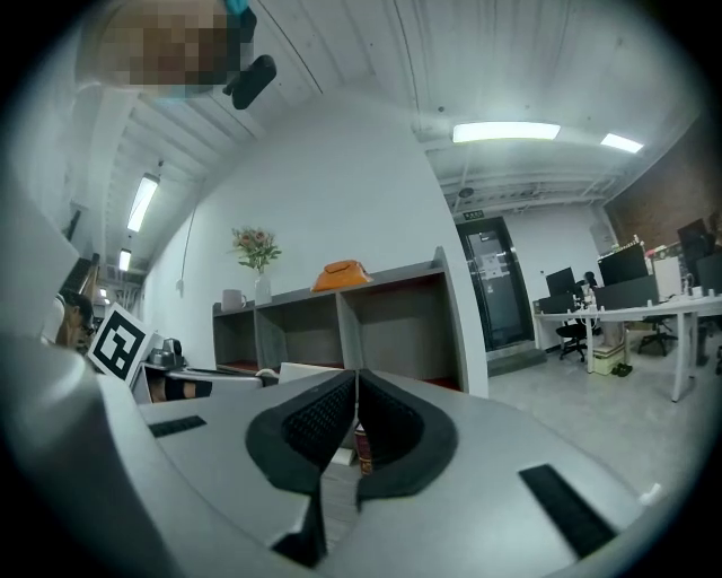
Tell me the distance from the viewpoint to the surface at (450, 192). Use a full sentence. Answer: The range from the camera to the surface at (450, 192) is 213.4 cm.
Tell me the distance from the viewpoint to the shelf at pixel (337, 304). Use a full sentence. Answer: The range from the camera to the shelf at pixel (337, 304) is 40.7 cm.
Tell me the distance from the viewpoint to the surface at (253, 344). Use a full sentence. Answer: The range from the camera to the surface at (253, 344) is 63.0 cm.
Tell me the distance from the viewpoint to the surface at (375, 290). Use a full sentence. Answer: The range from the camera to the surface at (375, 290) is 44.9 cm.
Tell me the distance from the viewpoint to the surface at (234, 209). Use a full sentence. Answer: The range from the camera to the surface at (234, 209) is 89.6 cm.
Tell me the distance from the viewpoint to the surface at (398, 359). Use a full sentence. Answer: The range from the camera to the surface at (398, 359) is 46.5 cm.
